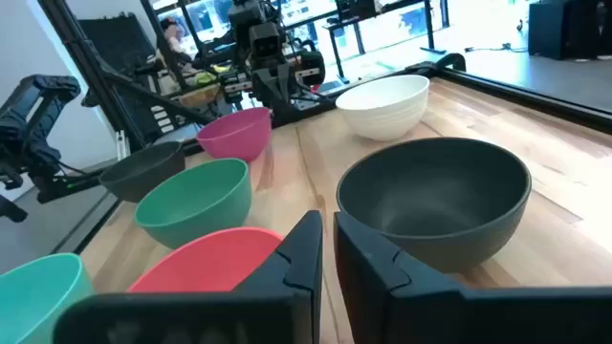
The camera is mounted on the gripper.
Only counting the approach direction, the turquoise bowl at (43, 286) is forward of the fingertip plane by 169 mm.
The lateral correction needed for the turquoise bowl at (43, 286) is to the left.
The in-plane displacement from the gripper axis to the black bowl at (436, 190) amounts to 124 mm to the right and 76 mm down.
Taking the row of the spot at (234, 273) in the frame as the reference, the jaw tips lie above it.
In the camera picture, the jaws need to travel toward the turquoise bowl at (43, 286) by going down.
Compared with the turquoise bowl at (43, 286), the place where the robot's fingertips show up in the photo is higher.
